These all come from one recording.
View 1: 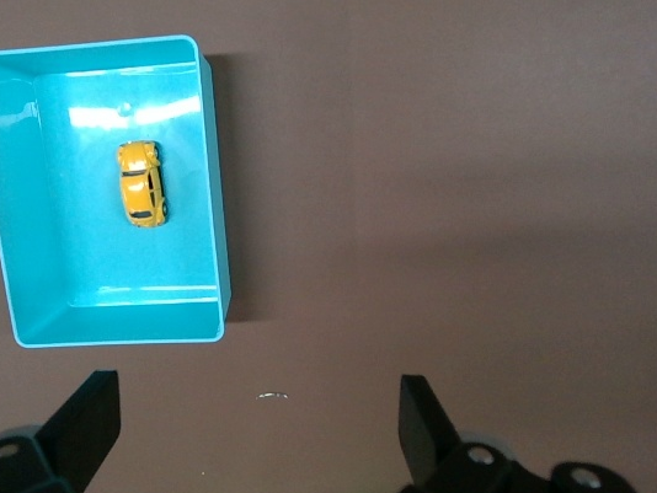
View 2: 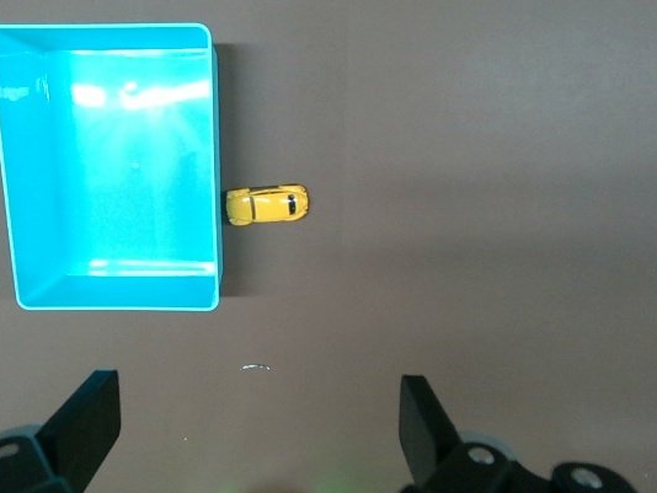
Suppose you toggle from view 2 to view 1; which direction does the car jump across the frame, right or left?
Left
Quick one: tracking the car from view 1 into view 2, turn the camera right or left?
Right
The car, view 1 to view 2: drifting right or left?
Right
